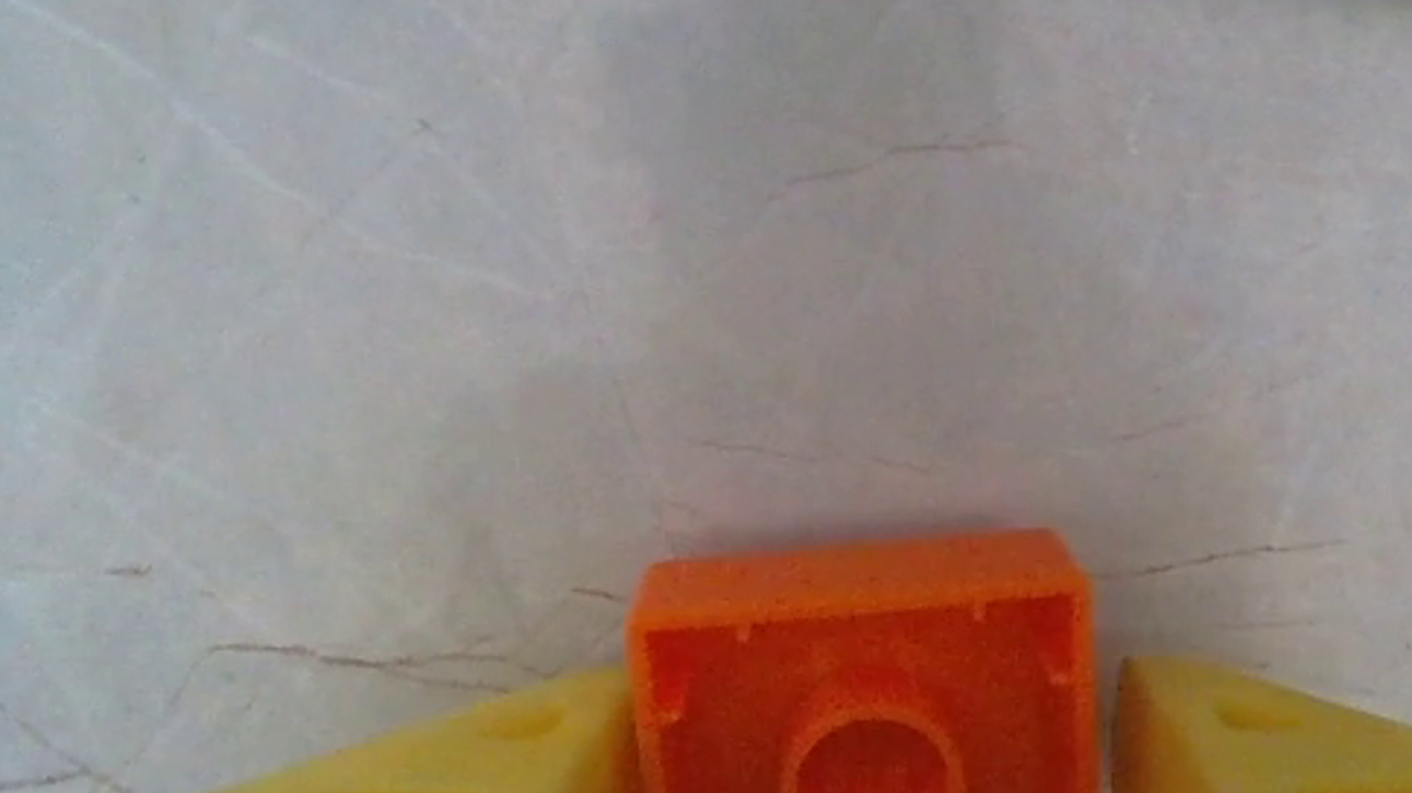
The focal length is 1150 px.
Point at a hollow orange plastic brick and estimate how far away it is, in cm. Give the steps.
Pixel: (870, 736)
Edges: (642, 775), (1094, 755)
Apparent size = √((1094 - 642)² + (775 - 755)²) = 452 px
True size ≈ 3.1 cm
Distance = focal length · true size / apparent size = 1150 · 3.1 / 452 = 7.9 cm
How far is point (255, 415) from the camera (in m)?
0.09
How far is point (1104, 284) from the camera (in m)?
0.09
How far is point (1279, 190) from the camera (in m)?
0.09
